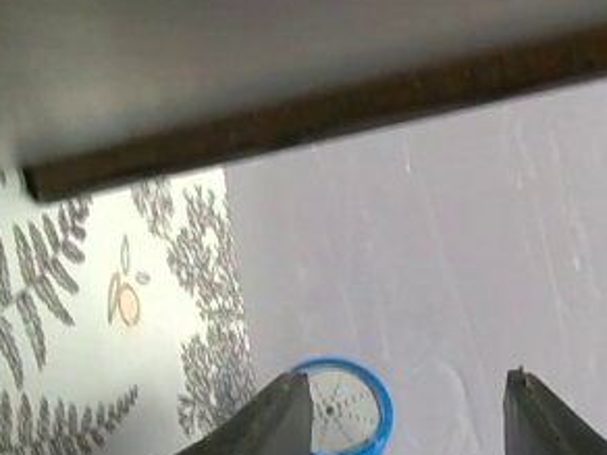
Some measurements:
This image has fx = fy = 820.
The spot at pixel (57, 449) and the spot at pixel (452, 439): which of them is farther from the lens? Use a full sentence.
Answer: From the camera's viewpoint, the farther of the spot at pixel (57, 449) and the spot at pixel (452, 439) is the spot at pixel (452, 439).
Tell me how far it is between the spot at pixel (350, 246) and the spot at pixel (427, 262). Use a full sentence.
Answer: A straight line from the spot at pixel (350, 246) to the spot at pixel (427, 262) would be 2.3 centimeters long.
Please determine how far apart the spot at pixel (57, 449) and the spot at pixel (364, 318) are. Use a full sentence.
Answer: The real-world distance between the spot at pixel (57, 449) and the spot at pixel (364, 318) is approximately 12.5 centimeters.
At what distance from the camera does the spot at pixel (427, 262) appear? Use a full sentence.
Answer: The spot at pixel (427, 262) is at a depth of 23.6 centimeters.
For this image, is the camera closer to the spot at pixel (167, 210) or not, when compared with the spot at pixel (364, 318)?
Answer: Yes.
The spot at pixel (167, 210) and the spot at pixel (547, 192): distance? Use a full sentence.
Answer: The distance separating the spot at pixel (167, 210) and the spot at pixel (547, 192) is roughly 11.3 centimeters.
